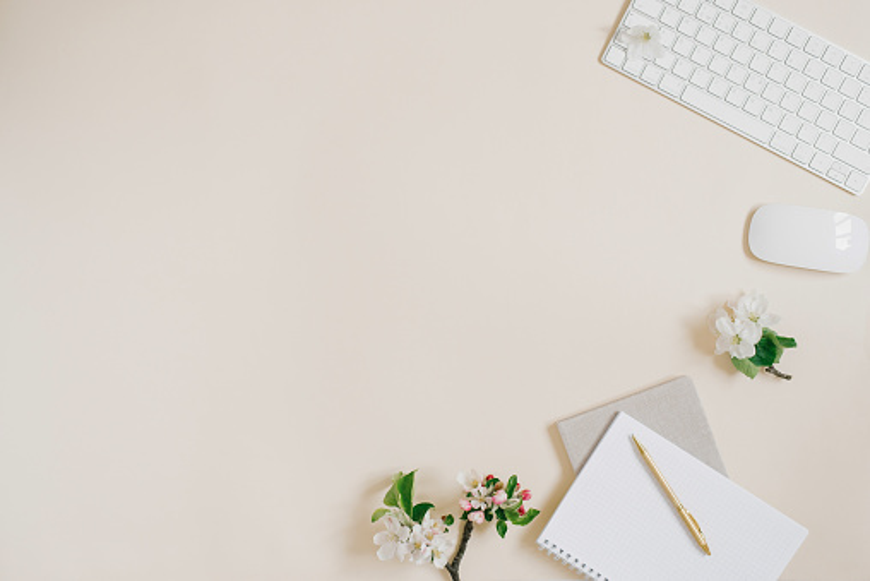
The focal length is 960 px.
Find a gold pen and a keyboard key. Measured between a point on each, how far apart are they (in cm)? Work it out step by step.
Gold pen: at (673, 499), depth: about 90.9 cm
Keyboard key: at (728, 113), depth: about 92.2 cm
Offset across the image: about 37.0 cm
Depth offset = 92.2 - 90.9 = 1.3 cm
Total distance = sqrt(offset across the image^2 + depth offset^2) = sqrt(37.0^2 + 1.3^2) = 37.0 cm
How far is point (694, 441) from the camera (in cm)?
92.7
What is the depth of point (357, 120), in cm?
93.4
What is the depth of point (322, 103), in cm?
93.6
